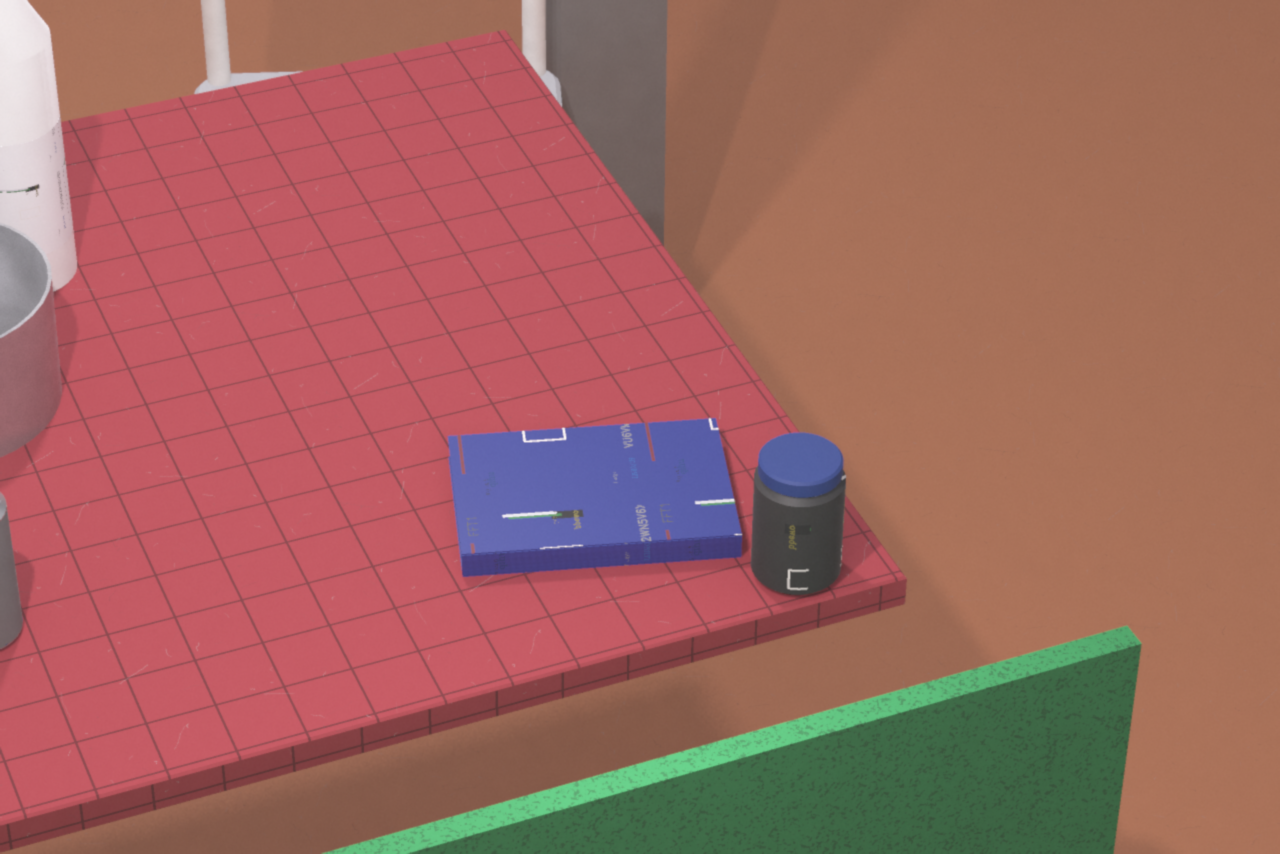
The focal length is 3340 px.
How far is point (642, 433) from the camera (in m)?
2.682
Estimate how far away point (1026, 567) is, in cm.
403.8
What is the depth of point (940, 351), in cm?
438.0
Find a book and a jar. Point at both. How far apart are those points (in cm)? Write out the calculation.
Book: at (592, 497), depth ≈ 261.7 cm
Jar: at (798, 514), depth ≈ 250.4 cm
Gap in the image plane ≈ 15.6 cm
Depth gap = 261.7 − 250.4 = 11.3 cm
Total distance = √(gap in the image plane² + depth gap²) = √(15.6² + 11.3²) = 19.3 cm
